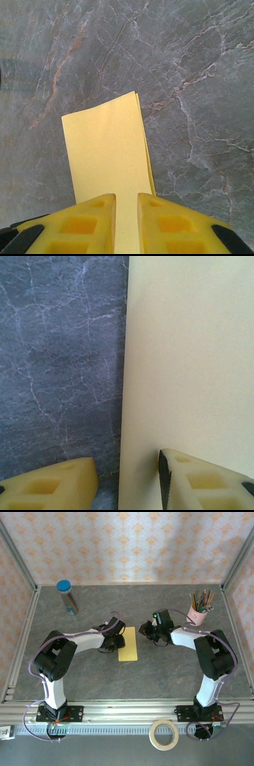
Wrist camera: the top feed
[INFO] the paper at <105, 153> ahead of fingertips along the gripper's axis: 0.08m
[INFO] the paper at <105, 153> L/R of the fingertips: Left
